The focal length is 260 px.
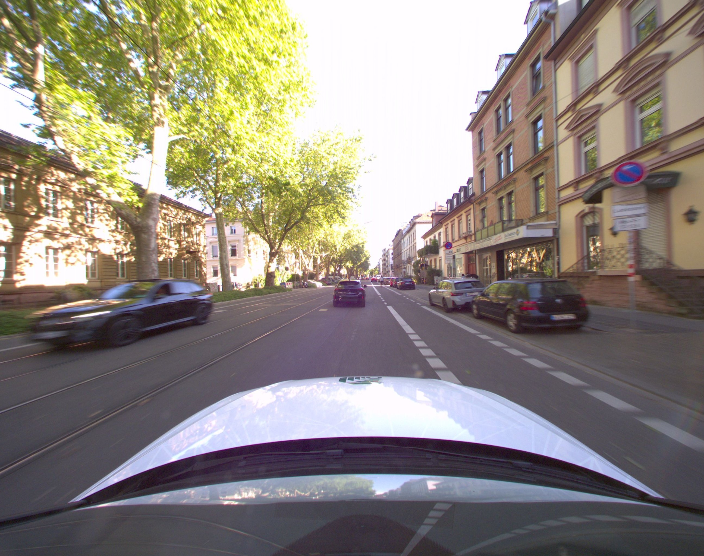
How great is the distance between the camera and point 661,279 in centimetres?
777

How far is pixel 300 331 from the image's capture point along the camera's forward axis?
728 cm

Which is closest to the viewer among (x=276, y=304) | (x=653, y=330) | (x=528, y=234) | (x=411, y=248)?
(x=653, y=330)

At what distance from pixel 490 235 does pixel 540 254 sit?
18.3ft

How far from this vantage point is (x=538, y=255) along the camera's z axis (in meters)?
20.4

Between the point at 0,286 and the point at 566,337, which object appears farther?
the point at 0,286

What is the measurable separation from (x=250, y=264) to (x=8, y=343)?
1744 inches

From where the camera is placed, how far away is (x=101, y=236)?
22335 mm

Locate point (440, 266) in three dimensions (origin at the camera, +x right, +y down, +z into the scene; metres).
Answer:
(11.57, -1.35, 36.55)

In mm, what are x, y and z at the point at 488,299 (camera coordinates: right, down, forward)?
(4220, 711, 8444)

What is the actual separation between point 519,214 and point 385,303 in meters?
10.6

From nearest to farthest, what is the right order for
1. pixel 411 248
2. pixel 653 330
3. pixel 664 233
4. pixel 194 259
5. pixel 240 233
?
pixel 653 330 < pixel 664 233 < pixel 194 259 < pixel 240 233 < pixel 411 248

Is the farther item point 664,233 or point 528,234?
point 528,234

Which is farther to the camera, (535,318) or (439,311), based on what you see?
(439,311)

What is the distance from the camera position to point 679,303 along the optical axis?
23.9ft

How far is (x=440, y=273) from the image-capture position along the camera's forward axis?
117 feet

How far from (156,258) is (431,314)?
14798 mm

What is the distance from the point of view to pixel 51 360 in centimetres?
512

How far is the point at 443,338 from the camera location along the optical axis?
254 inches

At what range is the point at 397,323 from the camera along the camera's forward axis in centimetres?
865

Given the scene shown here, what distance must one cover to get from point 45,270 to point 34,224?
314 cm

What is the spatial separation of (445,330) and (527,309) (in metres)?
2.08

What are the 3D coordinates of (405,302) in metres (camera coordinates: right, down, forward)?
(3.03, 1.59, 16.46)
